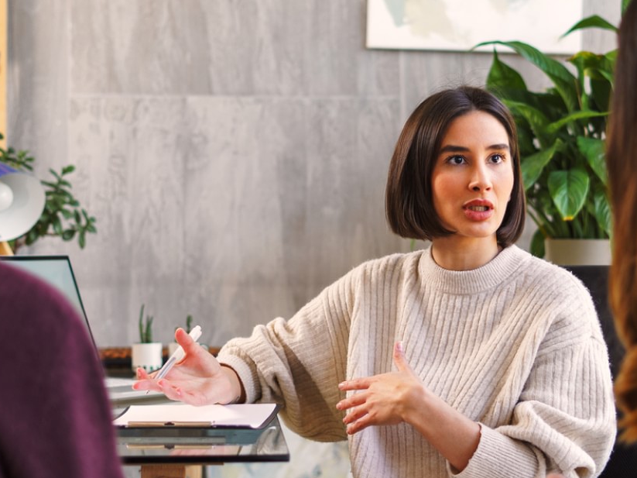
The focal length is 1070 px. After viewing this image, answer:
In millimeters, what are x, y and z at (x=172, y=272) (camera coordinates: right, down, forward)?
(-498, 114, 3691)

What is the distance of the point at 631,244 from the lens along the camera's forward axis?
1.25 metres

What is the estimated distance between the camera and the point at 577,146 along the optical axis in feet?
10.2

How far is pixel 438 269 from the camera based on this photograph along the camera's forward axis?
2.17m

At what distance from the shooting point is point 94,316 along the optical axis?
12.1 feet

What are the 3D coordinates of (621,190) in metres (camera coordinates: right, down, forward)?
(0.36, -0.06, 1.27)

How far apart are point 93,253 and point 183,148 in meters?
0.47

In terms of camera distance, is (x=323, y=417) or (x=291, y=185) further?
(x=291, y=185)

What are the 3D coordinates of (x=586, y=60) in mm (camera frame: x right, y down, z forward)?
(813, -543, 3225)

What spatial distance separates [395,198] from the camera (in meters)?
2.21

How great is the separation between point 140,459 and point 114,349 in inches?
76.6

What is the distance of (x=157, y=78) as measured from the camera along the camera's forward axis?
368cm

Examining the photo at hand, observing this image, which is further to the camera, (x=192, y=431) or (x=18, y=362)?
(x=192, y=431)

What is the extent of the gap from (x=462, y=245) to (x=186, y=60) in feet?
5.89

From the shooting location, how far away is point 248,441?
1.74m

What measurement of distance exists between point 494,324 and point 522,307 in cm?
7

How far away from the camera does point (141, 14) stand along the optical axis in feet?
12.0

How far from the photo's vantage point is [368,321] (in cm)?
222

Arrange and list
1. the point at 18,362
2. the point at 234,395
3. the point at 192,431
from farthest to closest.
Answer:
the point at 234,395 → the point at 192,431 → the point at 18,362

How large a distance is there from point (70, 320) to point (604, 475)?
5.13 feet

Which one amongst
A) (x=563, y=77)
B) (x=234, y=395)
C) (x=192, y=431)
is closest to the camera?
(x=192, y=431)

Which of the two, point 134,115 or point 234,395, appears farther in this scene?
point 134,115

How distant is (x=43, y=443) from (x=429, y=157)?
1290 mm
